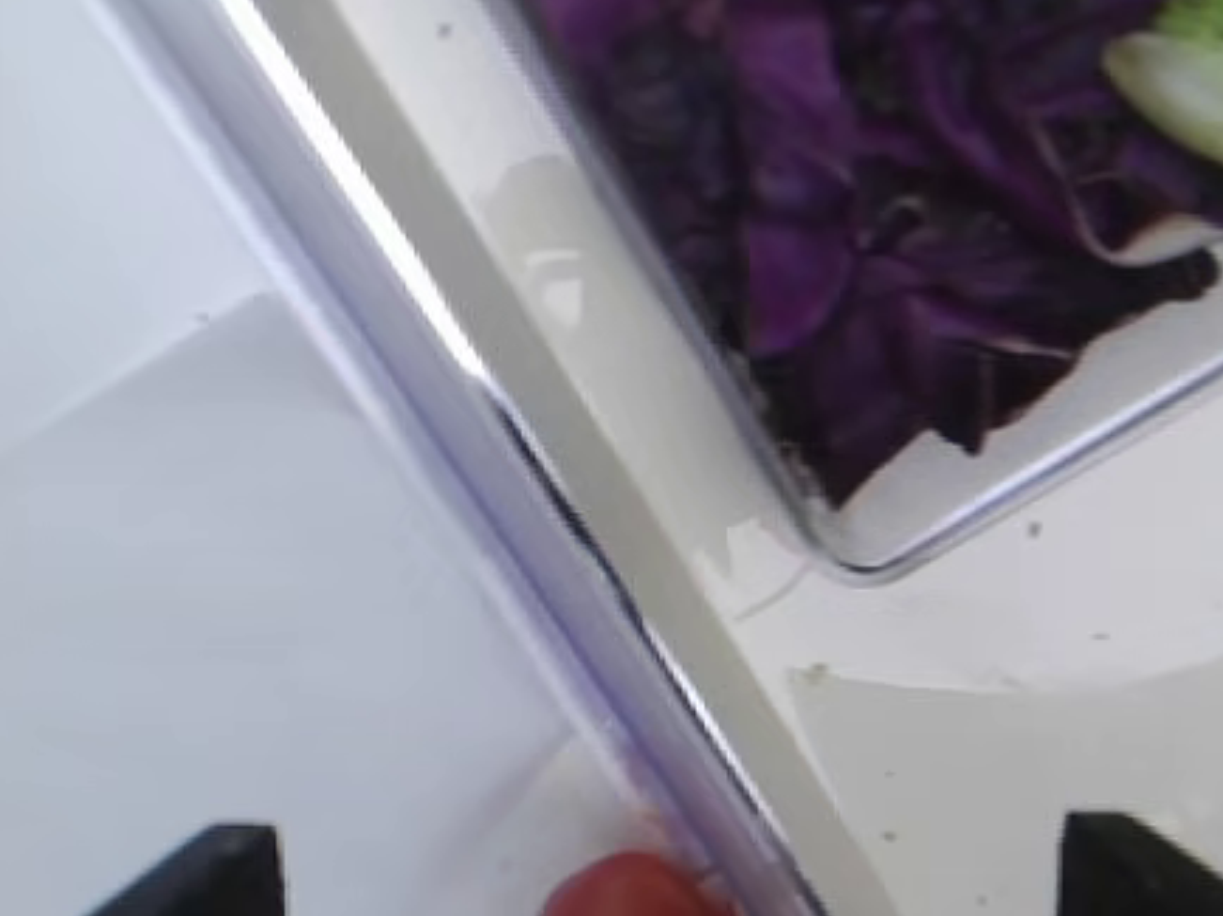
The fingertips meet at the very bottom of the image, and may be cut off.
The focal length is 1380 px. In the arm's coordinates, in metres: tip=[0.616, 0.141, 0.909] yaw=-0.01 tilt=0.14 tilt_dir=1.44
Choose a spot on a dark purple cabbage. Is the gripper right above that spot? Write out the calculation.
Dark purple cabbage: pixel (900, 184)
Going straight down, the gripper lands at: (650, 592)
Offset right in the image ≈ 0.037 m
Offset up in the image ≈ 0.066 m
Image right, in the arm's axes = (cos(yaw), sin(yaw)) = (cos(-0.01), sin(-0.01)) = (1.000, -0.010)
Image up, in the arm's axes = (-sin(yaw), cos(yaw)) = (0.010, 1.000)
Move = offset right * image right + offset up * image up = 0.037 * (1.000, -0.010) + 0.066 * (0.010, 1.000) = (0.038, 0.066) m
Target = tip + move = (0.616, 0.141) + (0.038, 0.066) = (0.654, 0.207) m
Length of the move = sqrt(0.038^2 + 0.066^2) = 0.076 m
Lined up (within 0.02 m)? 0.076 >= 0.02, so no
